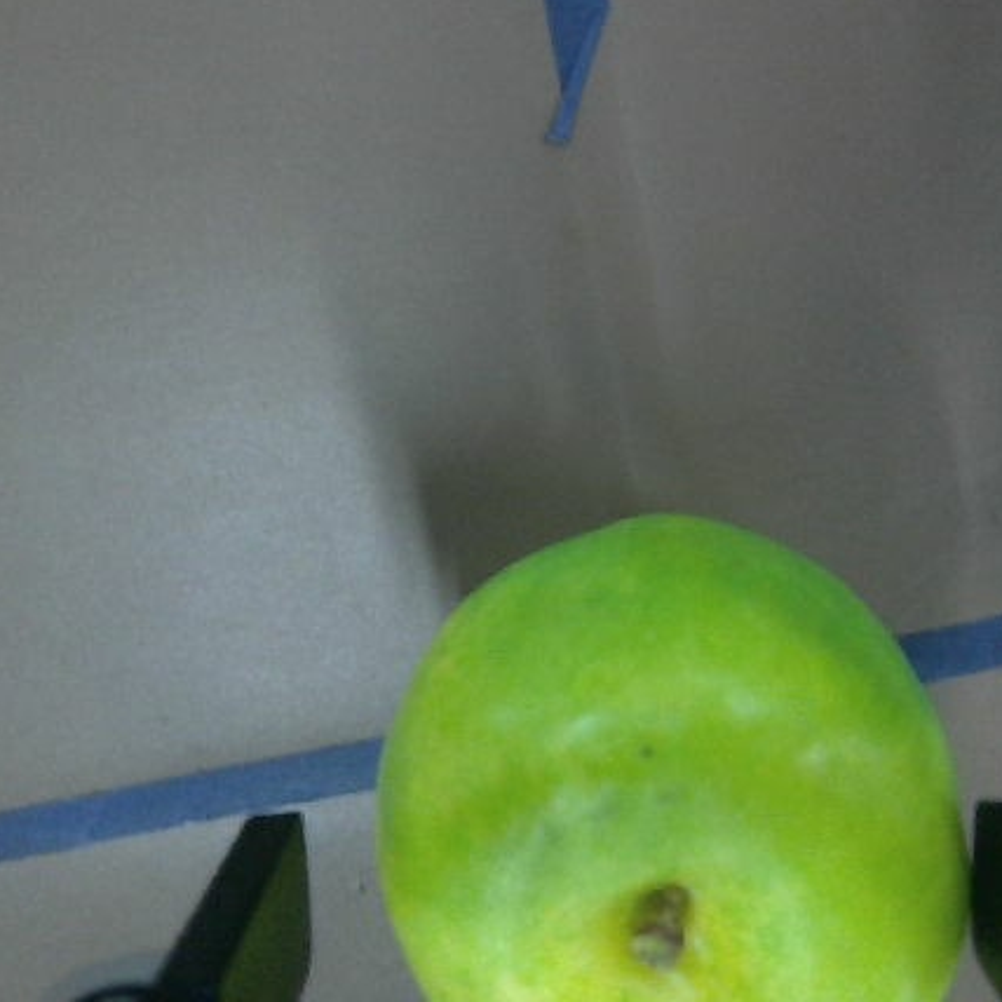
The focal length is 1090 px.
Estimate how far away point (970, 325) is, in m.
0.178
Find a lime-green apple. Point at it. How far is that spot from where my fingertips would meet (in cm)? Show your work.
Where the fingertips would meet: at (629, 831), depth ~ 16.0 cm
Lime-green apple: at (667, 780), depth ~ 12.2 cm
Ahead = object depth - fingertip depth = 12.2 - 16.0 = -3.8 cm
Right of the fingertips ~ 0.1 cm
Down from the fingertips ~ -2.0 cm
Distance = sqrt(ahead**2 + right**2 + down**2) = sqrt((-3.8)**2 + 0.1**2 + (-2.0)**2) = 4.3 cm
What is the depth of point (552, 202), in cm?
17.4
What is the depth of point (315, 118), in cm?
17.1
